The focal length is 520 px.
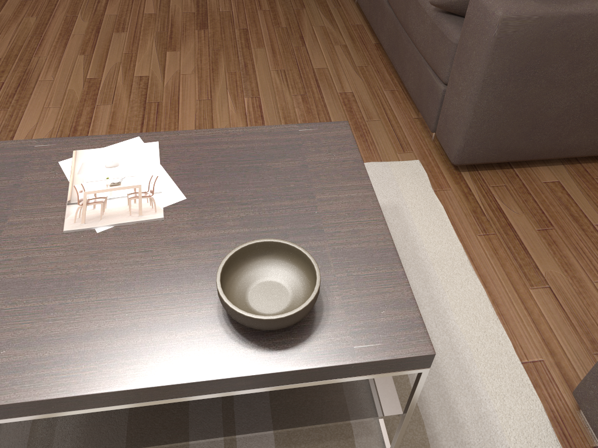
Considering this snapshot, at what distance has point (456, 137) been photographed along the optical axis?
88.0 inches

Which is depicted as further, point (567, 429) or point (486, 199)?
point (486, 199)

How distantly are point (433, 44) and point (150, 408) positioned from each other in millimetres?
1952

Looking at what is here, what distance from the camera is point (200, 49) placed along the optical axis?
3.18 meters

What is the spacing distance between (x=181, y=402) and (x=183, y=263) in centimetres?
35

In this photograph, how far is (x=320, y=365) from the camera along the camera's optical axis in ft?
3.38

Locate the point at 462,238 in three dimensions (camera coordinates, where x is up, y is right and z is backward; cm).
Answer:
(-6, 66, -208)

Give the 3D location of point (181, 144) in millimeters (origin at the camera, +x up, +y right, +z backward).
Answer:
(237, -350, -1541)

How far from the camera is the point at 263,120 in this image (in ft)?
8.67

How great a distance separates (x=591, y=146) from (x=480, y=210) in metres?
0.64

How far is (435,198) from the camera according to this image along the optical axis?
2238 millimetres

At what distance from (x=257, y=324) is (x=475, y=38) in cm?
154

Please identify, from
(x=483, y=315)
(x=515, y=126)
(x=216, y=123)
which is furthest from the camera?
(x=216, y=123)

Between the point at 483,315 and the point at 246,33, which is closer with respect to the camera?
the point at 483,315

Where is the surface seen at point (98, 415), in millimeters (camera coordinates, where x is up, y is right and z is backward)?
(-459, -480, -1243)

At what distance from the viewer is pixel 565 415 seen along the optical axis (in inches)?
61.4

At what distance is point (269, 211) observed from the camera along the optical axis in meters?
1.35

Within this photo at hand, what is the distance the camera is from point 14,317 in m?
1.09

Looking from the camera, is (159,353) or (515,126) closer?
(159,353)

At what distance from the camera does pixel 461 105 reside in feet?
7.11

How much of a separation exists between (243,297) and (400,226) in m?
1.12

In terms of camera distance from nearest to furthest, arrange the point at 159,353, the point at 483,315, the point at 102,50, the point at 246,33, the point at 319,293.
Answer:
1. the point at 159,353
2. the point at 319,293
3. the point at 483,315
4. the point at 102,50
5. the point at 246,33

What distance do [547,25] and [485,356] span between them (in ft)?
3.97
